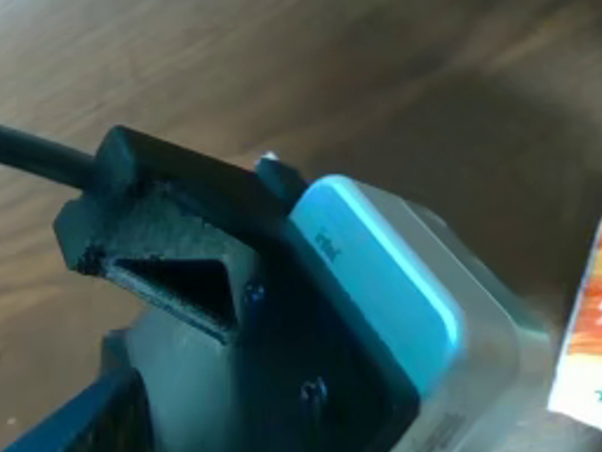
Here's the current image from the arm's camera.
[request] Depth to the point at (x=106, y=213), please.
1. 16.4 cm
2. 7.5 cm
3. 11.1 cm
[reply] 3. 11.1 cm
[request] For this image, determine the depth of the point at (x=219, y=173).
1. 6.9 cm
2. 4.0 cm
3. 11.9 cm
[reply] 3. 11.9 cm
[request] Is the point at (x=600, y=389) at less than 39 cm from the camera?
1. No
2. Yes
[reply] 2. Yes
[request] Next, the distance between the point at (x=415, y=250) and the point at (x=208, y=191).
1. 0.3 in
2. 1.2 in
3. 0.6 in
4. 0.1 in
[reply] 2. 1.2 in
